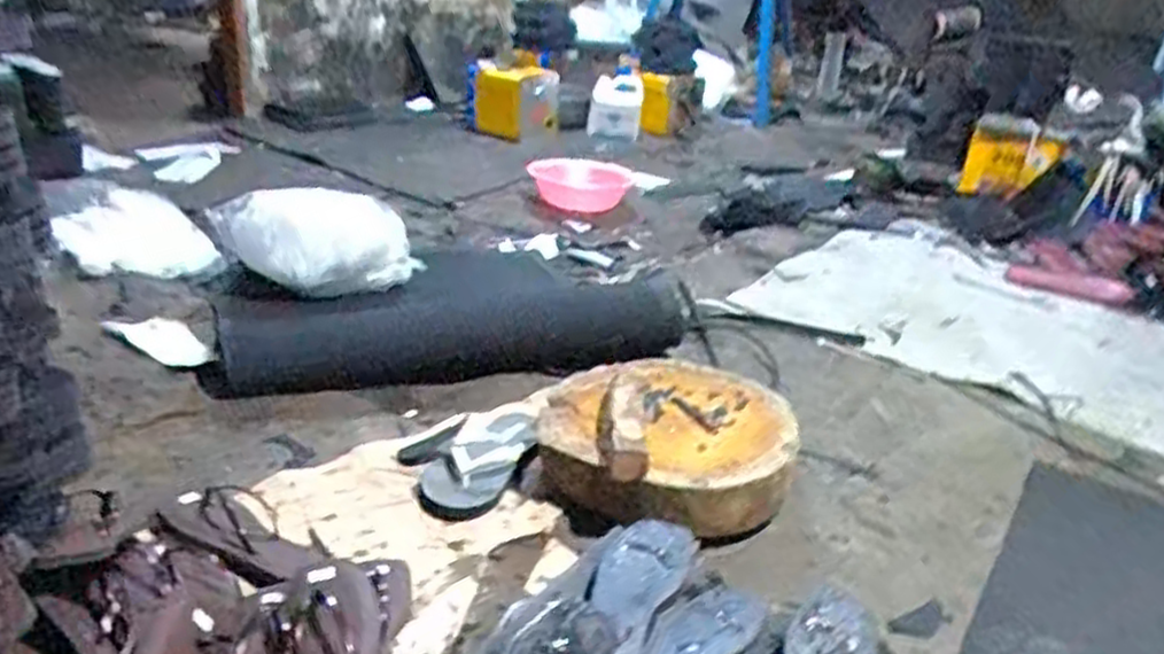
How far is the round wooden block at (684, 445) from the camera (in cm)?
118.6
